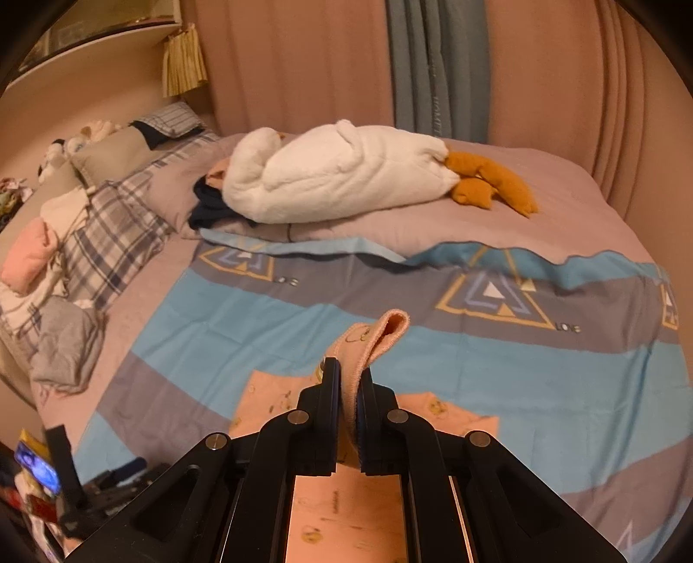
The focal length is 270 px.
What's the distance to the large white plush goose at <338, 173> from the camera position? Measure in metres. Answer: 0.491 m
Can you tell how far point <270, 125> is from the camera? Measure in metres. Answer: 1.175 m
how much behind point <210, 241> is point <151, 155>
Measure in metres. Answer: 0.151 m
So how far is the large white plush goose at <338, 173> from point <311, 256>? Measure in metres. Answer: 0.197 m
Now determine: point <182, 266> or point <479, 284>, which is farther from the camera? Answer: point <182, 266>
